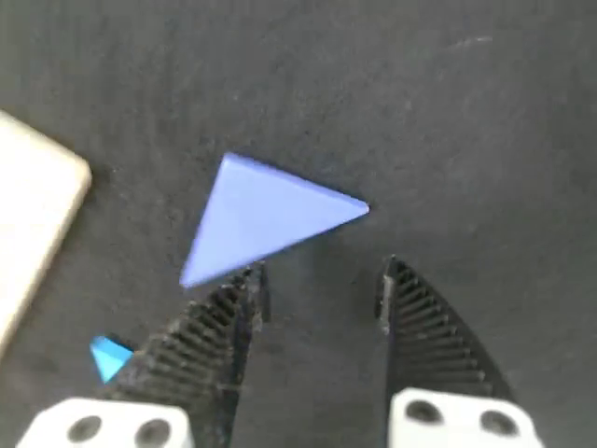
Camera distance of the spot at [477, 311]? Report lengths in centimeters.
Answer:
16.6 centimeters.
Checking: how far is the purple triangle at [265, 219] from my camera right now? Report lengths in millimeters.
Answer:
144 millimeters.
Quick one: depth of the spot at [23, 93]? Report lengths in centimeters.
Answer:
12.6 centimeters.
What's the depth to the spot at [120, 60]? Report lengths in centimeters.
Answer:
12.4 centimeters.
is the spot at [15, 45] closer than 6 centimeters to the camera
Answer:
No.
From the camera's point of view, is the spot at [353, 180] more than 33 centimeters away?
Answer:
No.
